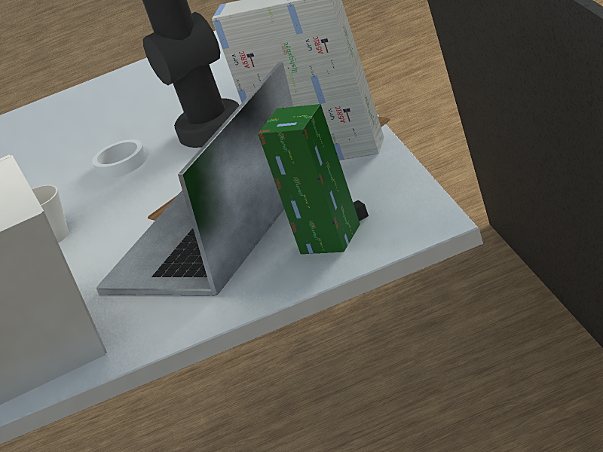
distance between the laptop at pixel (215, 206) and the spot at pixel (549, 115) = 2.6 feet
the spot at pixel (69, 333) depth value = 6.7 feet
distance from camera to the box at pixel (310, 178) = 6.8 feet
